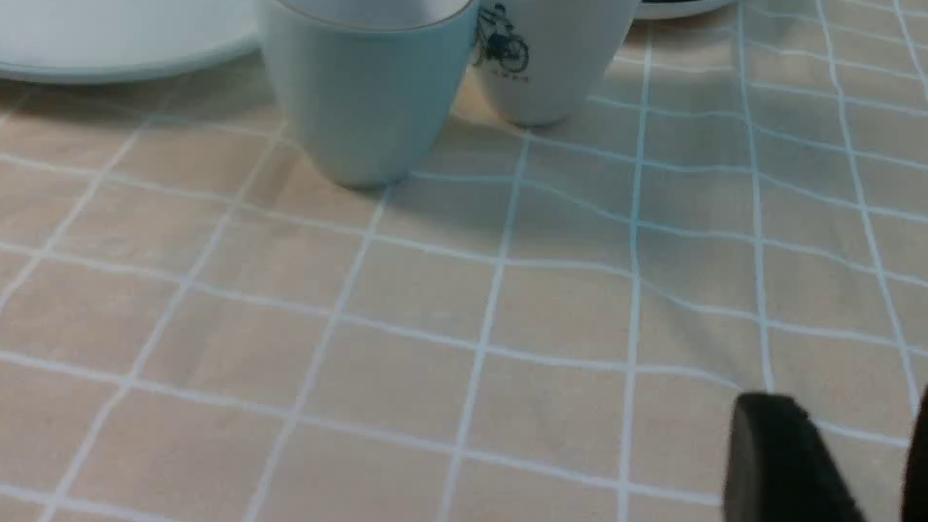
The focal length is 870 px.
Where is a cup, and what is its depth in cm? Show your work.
Pixel: (365, 46)
Opposite edges: (263, 57), (471, 57)
Size in pixels = 471 - 263 = 208 px
True size ≈ 6.9 cm
Depth = focal length · true size / size in pixels = 870 · 6.9 / 208 = 28.9 cm
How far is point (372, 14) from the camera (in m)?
0.330
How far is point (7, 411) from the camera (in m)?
0.240
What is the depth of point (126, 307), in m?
0.272
